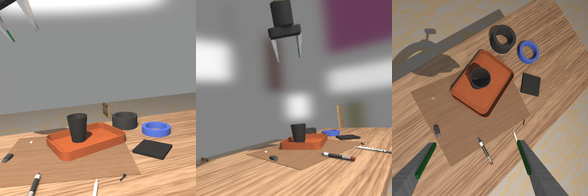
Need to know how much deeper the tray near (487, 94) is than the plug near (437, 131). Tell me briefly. Around 7.0 centimetres, I think.
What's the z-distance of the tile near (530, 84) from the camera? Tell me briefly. About 54.5 centimetres from the camera.
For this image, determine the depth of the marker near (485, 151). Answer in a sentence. The marker near (485, 151) sits about 45.6 centimetres away.
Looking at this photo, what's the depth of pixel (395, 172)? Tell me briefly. Somewhere near 38.6 centimetres.
